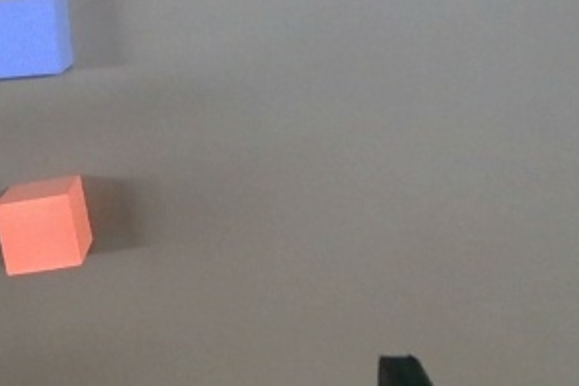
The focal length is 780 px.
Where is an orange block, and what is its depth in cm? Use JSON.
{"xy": [44, 227], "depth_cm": 61.7}
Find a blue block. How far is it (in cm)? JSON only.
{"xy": [26, 41], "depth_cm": 59.3}
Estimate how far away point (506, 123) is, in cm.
66.2
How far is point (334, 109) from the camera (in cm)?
66.2
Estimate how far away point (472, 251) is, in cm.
68.2
